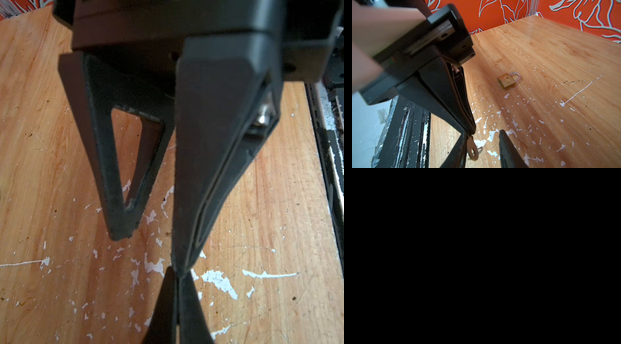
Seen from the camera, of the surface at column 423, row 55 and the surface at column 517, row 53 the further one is the surface at column 517, row 53.
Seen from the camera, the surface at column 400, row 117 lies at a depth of 29 cm.
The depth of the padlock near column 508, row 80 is 30 cm.
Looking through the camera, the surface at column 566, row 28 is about 49 cm away.
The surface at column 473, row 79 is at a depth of 35 cm.
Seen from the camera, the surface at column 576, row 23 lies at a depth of 48 cm.
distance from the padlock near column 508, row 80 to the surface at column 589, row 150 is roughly 21 cm
